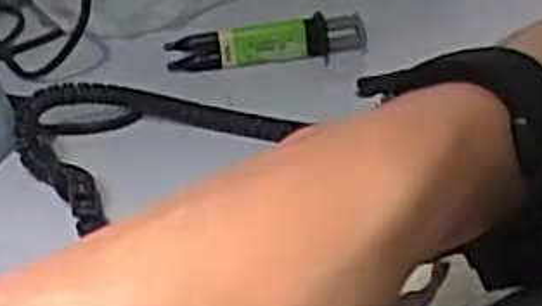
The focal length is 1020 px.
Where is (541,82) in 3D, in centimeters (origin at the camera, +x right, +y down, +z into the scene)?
(7.2, -1.9, 28.3)

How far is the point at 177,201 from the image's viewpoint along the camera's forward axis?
235mm

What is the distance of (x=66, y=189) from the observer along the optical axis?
16.93 inches

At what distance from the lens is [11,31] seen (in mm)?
634

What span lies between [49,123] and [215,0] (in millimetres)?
171

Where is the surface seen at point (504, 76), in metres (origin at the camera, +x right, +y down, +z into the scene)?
(0.062, -0.021, 0.280)

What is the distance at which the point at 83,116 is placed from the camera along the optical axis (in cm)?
49.7

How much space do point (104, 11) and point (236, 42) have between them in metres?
0.095

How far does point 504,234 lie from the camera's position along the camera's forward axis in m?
0.272

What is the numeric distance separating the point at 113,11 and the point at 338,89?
0.471ft

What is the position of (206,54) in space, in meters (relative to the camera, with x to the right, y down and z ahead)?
(-0.034, -0.052, 0.535)

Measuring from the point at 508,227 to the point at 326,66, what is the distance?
0.273 m

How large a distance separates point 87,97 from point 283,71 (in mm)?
106

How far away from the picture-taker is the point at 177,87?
0.540 meters

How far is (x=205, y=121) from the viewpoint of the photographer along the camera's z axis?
19.14 inches

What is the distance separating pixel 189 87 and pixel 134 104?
0.053m

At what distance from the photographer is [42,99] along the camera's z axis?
1.565 feet

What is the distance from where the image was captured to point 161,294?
0.211 meters
